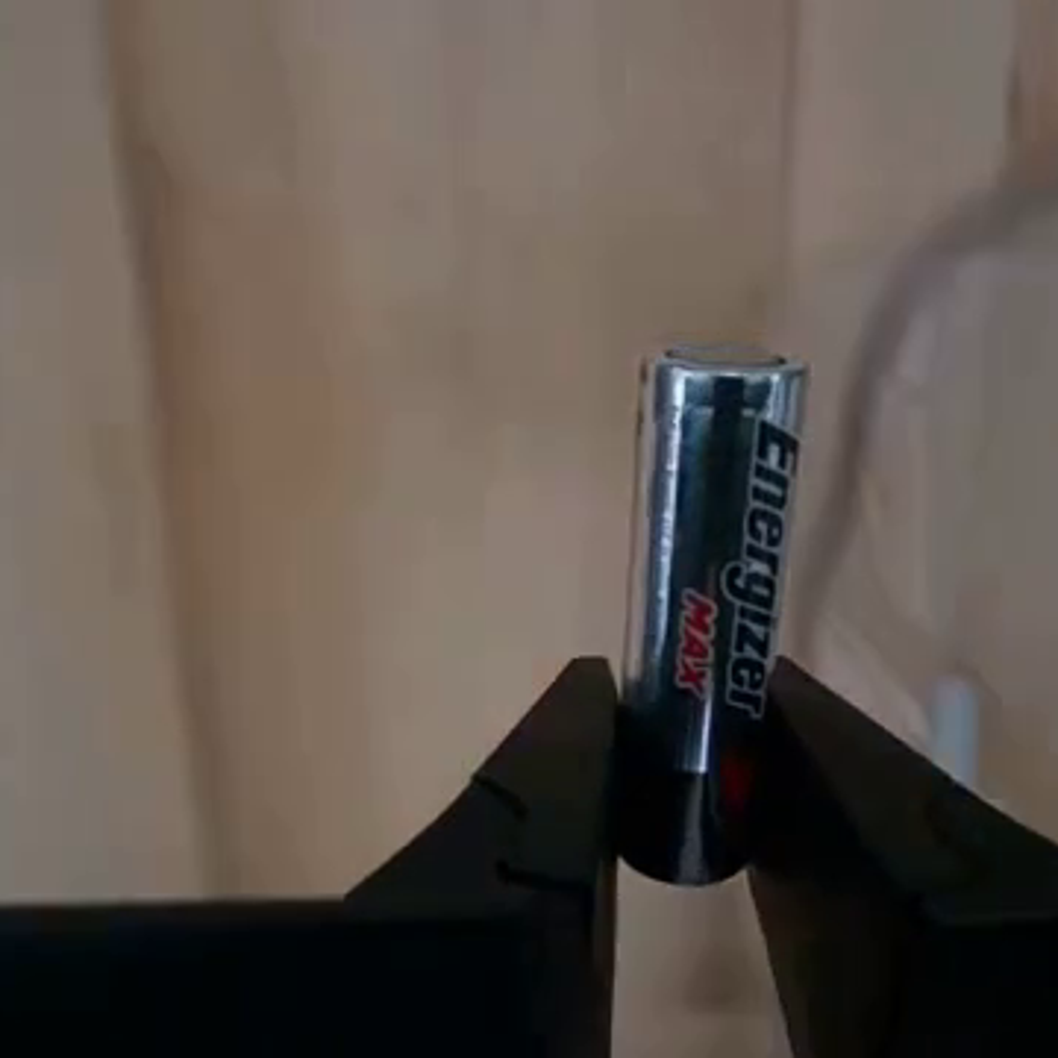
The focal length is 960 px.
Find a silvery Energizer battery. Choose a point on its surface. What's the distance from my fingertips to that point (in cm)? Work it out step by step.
Where the fingertips would meet: pixel (673, 704), depth: about 11.0 cm
Silvery Energizer battery: pixel (718, 415), depth: about 7.8 cm
Ahead = object depth - fingertip depth = 7.8 - 11.0 = -3.2 cm
Right of the fingertips: about 0.1 cm
Down from the fingertips: about -2.9 cm
Total distance = sqrt(ahead^2 + right^2 + down^2) = sqrt((-3.2)^2 + 0.1^2 + (-2.9)^2) = 4.3 cm
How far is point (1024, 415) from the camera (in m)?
0.224
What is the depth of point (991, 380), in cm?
22.2
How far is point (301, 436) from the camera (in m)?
0.215
